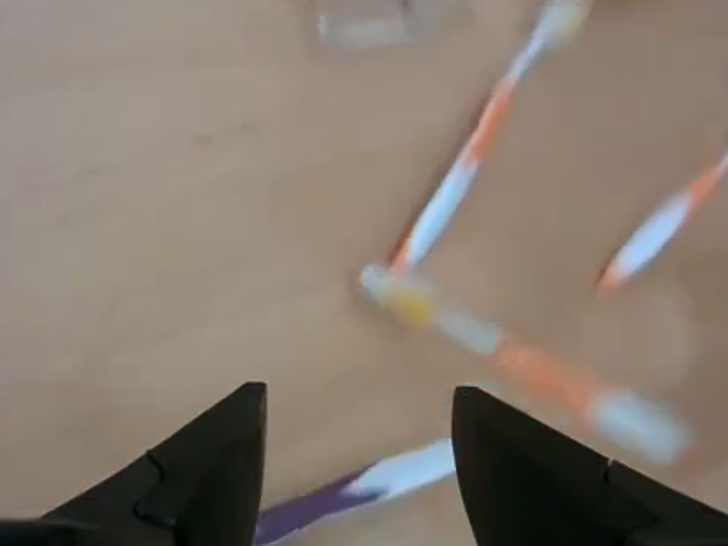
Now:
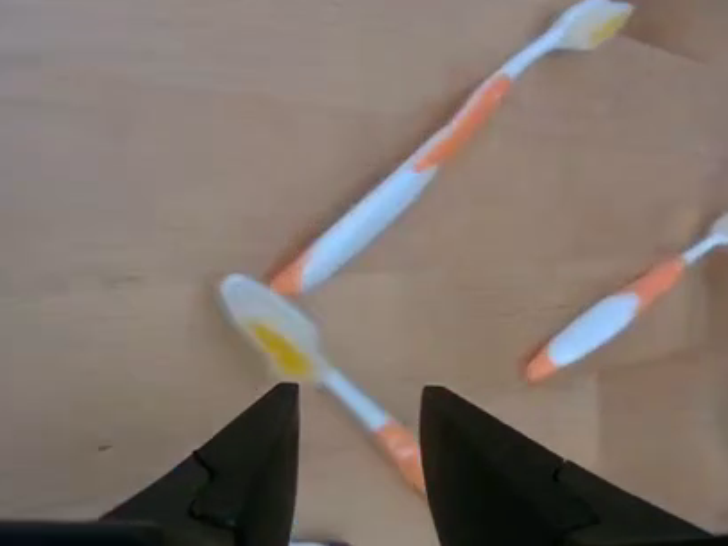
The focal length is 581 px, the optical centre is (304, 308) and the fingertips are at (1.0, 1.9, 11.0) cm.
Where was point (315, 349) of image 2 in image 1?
[433, 301]
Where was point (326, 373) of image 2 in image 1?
[443, 316]
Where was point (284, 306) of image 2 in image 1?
[402, 279]
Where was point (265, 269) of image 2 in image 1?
[384, 258]
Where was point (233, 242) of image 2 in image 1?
[357, 246]
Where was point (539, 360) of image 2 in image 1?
[610, 272]
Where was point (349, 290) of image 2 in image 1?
[448, 255]
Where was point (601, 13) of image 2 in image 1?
[565, 12]
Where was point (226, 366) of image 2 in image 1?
[376, 327]
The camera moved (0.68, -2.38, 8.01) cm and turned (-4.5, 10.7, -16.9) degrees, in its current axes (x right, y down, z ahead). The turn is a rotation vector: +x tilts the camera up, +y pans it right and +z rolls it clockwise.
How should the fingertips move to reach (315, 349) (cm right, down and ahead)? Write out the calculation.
Same point in image 1: (433, 301)
Lens distortion: small
With the camera's turn undone = (433, 301) rotated by (4.5, -10.7, 16.9) degrees = (327, 278)
Disparity in y = 278 - 349 = -71 px
Pixels from centre = 278 - 308 = -30 px
Depth = (focal length * move down - pixels from centre * move ahead) / disparity = (581 * (-2.38) - (-30) * 8.01) / (-71) = (-1382.78 - (-240.3)) / (-71) = -1142.48 / (-71) = 16.1 cm
Right of the camera = (x - centre x) * depth / focal length = (315 - 304) * 16.1 / 581 = 0.3 cm
Down from the camera = (y - centre y) * depth / focal length = (349 - 308) * 16.1 / 581 = 1.1 cm
Offset = (right, down, depth) - fingertips = (0.3, 1.1, 16.1) - (1.0, 1.9, 11.0) = (-0.7, -0.8, 5.1) cm
Between the fingers? no
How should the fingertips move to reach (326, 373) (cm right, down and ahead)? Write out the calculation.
Same point in image 1: (443, 316)
Lens distortion: small
With the camera's turn undone = (443, 316) rotated by (4.5, -10.7, 16.9) degrees = (332, 295)
Disparity in y = 295 - 373 = -78 px
Pixels from centre = 295 - 308 = -13 px
Depth = (focal length * move down - pixels from centre * move ahead) / disparity = (581 * (-2.38) - (-13) * 8.01) / (-78) = (-1382.78 - (-104.13)) / (-78) = -1278.65 / (-78) = 16.4 cm
Right of the camera = (x - centre x) * depth / focal length = (326 - 304) * 16.4 / 581 = 0.6 cm
Down from the camera = (y - centre y) * depth / focal length = (373 - 308) * 16.4 / 581 = 1.8 cm
Offset = (right, down, depth) - fingertips = (0.6, 1.8, 16.4) - (1.0, 1.9, 11.0) = (-0.4, -0.1, 5.4) cm
Between the fingers? no
